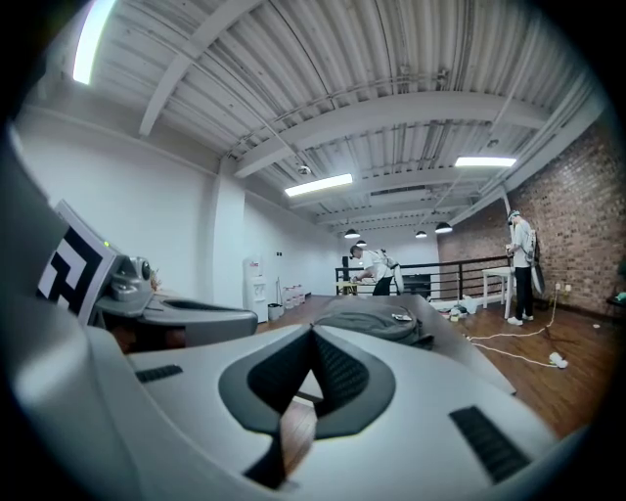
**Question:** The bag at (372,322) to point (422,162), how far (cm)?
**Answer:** About 361.2 cm apart.

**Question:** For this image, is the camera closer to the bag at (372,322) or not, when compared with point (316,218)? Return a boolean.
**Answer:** true

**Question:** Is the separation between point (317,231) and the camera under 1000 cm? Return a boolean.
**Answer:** true

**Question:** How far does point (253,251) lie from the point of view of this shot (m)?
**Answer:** 3.036 m from the camera.

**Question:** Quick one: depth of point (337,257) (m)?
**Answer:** Close to 7.106 m.

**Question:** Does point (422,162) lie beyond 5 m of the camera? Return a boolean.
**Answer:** false

